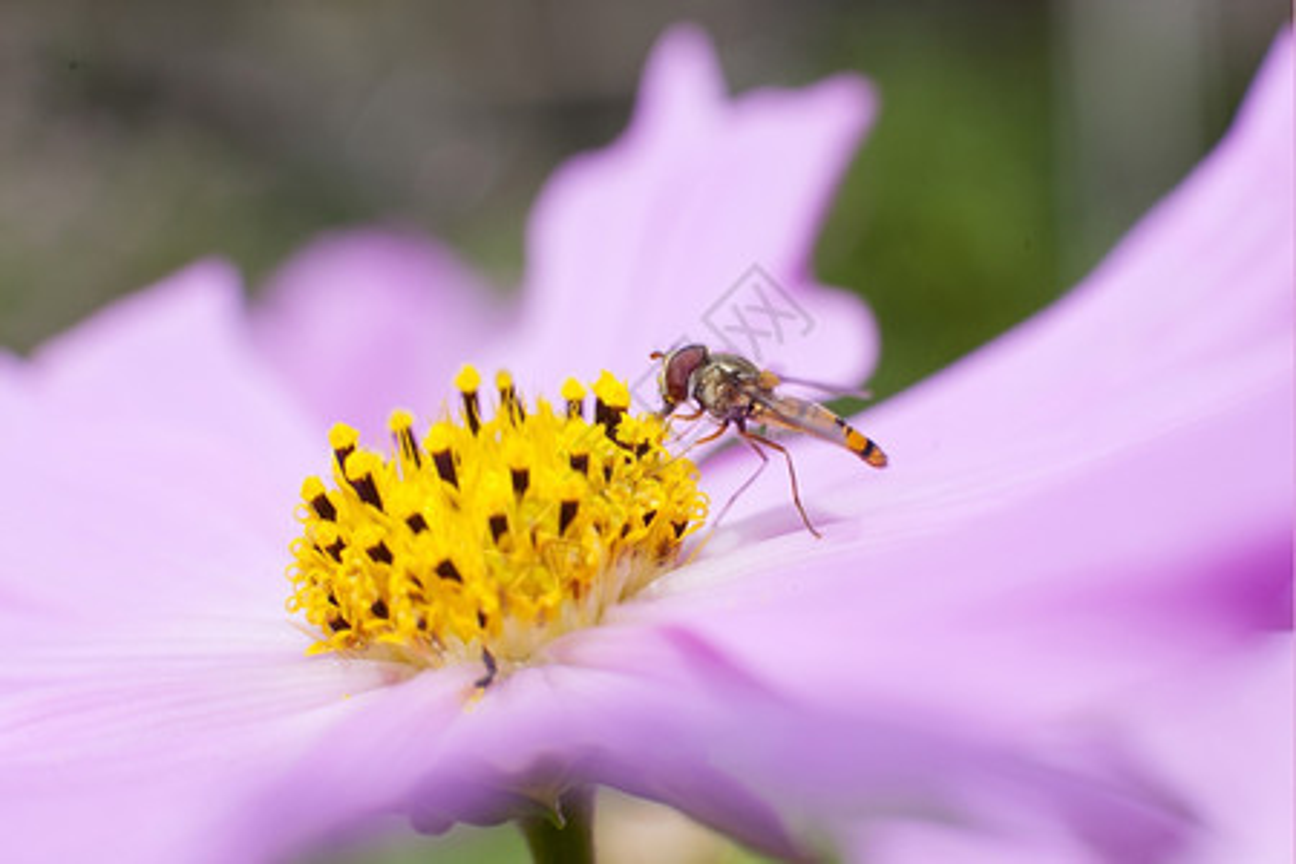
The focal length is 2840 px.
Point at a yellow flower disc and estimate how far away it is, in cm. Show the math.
Position in the image: (491, 528)
Endpoints: (295, 586), (695, 468)
Apparent span = √((695 − 295)² + (586 − 468)²) = 417 px
Real span ≈ 1.5 cm
Depth = focal length × real span ÷ apparent span = 2840 × 1.5 ÷ 417 = 10.2 cm
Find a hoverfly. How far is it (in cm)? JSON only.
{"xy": [753, 407], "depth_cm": 10.1}
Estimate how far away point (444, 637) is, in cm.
9.6
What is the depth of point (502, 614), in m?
0.095
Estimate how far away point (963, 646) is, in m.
0.074
